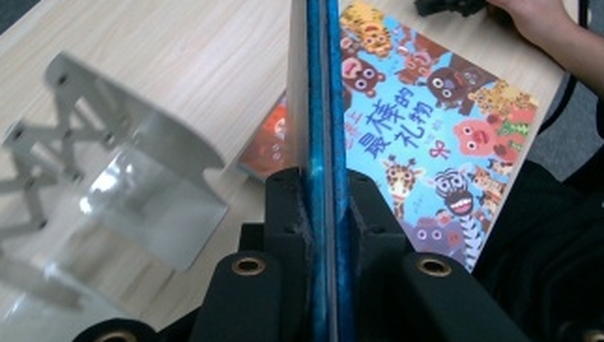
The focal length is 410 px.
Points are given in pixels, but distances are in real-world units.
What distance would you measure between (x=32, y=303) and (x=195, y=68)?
304 millimetres

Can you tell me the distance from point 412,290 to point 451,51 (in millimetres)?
494

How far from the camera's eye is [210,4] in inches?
20.27

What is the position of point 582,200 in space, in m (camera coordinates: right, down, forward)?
(0.397, 0.042, 0.593)

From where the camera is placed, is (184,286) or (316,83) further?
(184,286)

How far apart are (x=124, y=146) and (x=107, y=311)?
0.563 ft

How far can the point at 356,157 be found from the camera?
0.435 meters

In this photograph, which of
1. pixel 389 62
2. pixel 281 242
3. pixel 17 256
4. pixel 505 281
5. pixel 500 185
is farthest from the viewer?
pixel 505 281

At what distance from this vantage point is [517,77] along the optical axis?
1.771 feet

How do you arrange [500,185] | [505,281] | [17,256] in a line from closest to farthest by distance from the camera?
[17,256] < [500,185] < [505,281]

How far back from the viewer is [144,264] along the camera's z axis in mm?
402

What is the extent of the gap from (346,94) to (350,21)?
102 millimetres

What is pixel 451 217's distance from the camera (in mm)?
426

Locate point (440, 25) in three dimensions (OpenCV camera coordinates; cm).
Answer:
(18.4, -19.5, 55.2)

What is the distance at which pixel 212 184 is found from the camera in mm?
439

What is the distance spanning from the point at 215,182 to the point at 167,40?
0.193 meters

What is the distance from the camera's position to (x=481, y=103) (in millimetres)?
481

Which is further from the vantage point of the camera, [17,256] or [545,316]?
[545,316]

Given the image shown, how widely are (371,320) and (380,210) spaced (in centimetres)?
2.2

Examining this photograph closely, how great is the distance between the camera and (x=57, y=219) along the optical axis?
0.403 meters

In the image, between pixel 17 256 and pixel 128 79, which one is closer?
pixel 17 256

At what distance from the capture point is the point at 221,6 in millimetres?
516

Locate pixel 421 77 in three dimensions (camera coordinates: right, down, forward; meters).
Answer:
(0.139, -0.110, 0.484)
